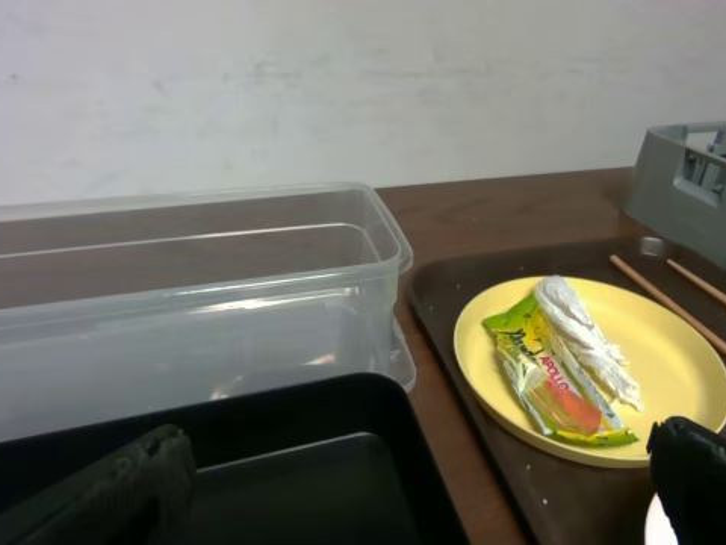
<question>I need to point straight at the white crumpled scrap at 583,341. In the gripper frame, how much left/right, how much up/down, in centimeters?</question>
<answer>Right 11.7 cm / down 12.4 cm</answer>
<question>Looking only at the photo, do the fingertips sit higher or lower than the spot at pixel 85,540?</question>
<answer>Higher</answer>
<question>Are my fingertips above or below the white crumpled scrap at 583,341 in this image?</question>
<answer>Below</answer>
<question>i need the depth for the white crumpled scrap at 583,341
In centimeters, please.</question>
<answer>Approx. 34.7 cm</answer>
